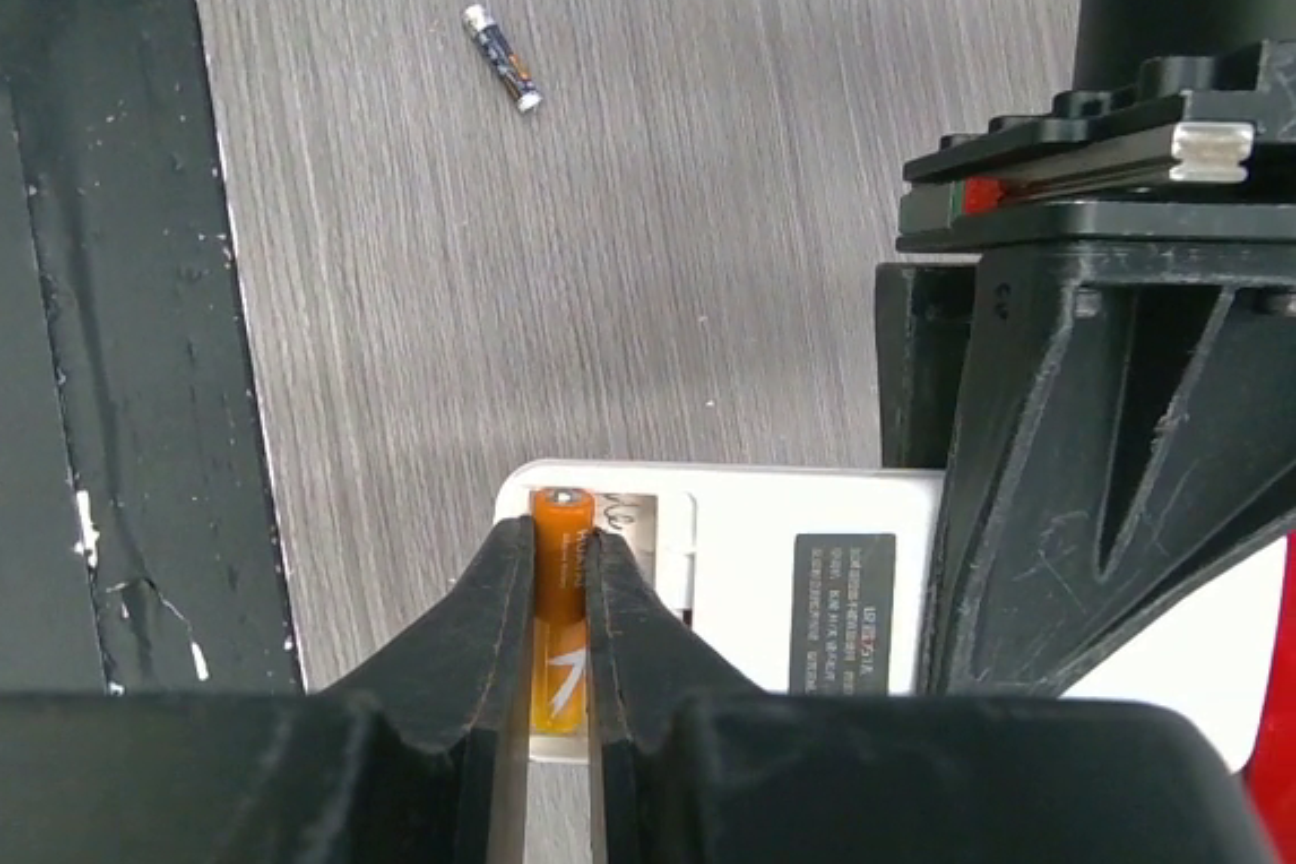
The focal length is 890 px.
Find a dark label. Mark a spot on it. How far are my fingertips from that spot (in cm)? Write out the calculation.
Where the fingertips would meet: at (559, 540), depth ≈ 14.9 cm
Dark label: at (840, 571), depth ≈ 14.7 cm
Forward = object depth - fingertip depth = 14.7 - 14.9 = -0.2 cm
Right of the fingertips ≈ 4.7 cm
Down from the fingertips ≈ 0.5 cm
Distance = √(forward² + right² + down²) = √((-0.2)² + 4.7² + 0.5²) = 4.7 cm
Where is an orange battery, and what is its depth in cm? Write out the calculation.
Position in the image: (559, 512)
Edge pixels: (563, 489), (563, 733)
Size in pixels = 733 - 489 = 244 px
Physical size ≈ 3.9 cm
Depth = focal length · physical size / size in pixels = 890 · 3.9 / 244 = 14.2 cm
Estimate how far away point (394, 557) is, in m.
0.32
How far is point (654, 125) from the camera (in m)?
0.36
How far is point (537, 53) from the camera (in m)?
0.34
